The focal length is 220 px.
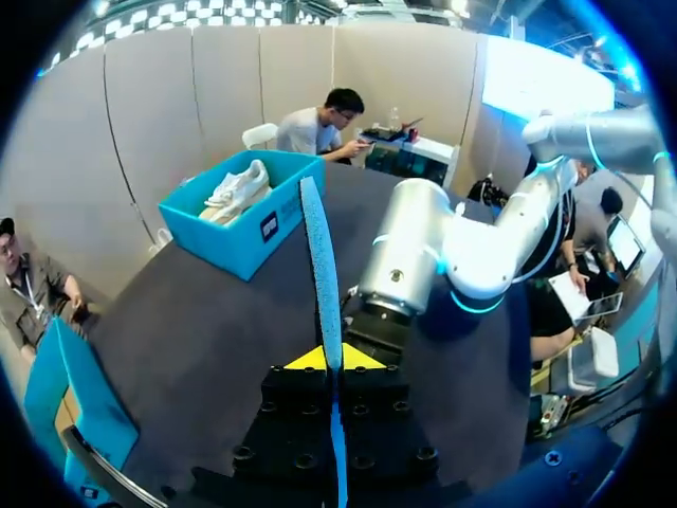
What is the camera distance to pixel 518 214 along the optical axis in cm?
28.7

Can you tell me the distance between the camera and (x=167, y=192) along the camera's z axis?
4.305 ft

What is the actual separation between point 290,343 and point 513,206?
0.466 metres

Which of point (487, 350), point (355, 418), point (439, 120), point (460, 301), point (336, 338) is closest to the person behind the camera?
point (355, 418)

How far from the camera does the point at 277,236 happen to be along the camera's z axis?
0.503 metres

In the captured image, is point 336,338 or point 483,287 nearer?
point 336,338

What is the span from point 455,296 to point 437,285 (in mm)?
157

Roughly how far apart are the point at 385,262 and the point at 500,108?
1.820 meters

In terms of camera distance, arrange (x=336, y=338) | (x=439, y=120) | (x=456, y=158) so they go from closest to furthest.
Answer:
(x=336, y=338) → (x=456, y=158) → (x=439, y=120)

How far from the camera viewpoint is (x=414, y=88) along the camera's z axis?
4.989 feet

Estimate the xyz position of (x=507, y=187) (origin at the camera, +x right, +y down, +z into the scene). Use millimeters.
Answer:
(1489, -621, 1462)

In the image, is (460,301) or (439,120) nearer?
(460,301)

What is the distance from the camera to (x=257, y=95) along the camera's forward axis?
1.748 m

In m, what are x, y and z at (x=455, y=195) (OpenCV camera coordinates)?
(0.466, -0.250, 0.767)

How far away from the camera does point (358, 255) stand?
0.511 m

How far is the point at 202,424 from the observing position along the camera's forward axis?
23.4 cm

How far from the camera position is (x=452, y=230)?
0.271 m

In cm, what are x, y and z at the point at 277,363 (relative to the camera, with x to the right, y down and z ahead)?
(-9.7, 17.2, 33.1)

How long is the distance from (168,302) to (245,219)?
26.9 centimetres

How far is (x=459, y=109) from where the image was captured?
140.9cm

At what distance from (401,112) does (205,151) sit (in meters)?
1.828

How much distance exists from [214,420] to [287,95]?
259.2cm

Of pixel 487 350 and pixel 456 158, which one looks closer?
pixel 487 350
